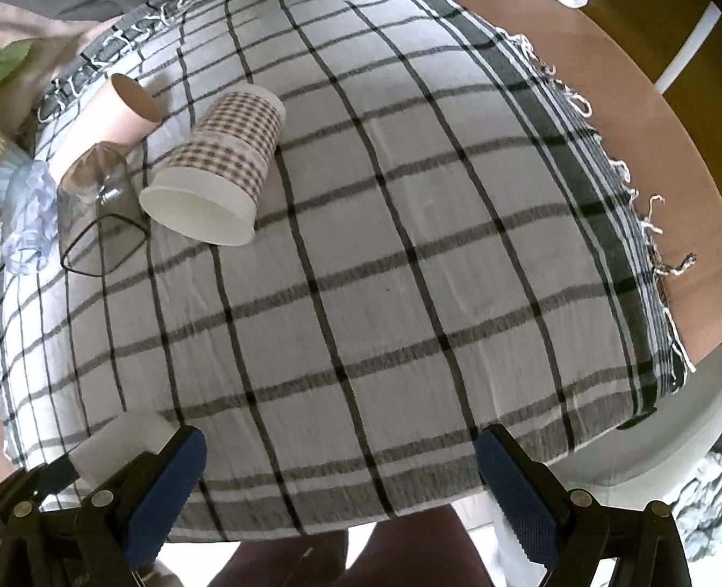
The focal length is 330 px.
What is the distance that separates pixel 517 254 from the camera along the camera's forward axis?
185 millimetres

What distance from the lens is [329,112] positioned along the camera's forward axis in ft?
0.719

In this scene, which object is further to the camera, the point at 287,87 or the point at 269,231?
the point at 287,87

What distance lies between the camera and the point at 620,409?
15.8 cm

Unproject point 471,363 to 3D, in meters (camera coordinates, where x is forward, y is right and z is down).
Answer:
(0.177, 0.063, 0.038)

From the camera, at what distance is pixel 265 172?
188 mm

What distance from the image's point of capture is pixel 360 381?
0.183 m

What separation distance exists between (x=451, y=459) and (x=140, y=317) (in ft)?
0.773

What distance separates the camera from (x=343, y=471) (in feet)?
0.571

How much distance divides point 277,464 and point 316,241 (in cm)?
13.9

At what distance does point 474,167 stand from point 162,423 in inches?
10.64

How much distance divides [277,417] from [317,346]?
0.164ft

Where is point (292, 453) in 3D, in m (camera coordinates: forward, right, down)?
(0.179, -0.040, 0.095)

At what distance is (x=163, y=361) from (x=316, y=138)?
0.191 metres

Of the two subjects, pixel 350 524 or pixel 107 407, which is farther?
pixel 107 407

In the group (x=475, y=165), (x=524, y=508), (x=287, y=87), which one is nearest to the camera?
(x=524, y=508)

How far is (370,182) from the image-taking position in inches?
8.02

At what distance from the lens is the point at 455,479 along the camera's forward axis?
6.50 inches

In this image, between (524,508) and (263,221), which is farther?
(263,221)

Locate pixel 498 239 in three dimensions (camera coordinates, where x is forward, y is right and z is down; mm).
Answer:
(188, 83, -34)

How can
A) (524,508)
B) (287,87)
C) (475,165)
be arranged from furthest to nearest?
(287,87)
(475,165)
(524,508)

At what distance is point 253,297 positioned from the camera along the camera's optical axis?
0.199 m

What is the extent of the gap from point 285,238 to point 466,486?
7.39 inches
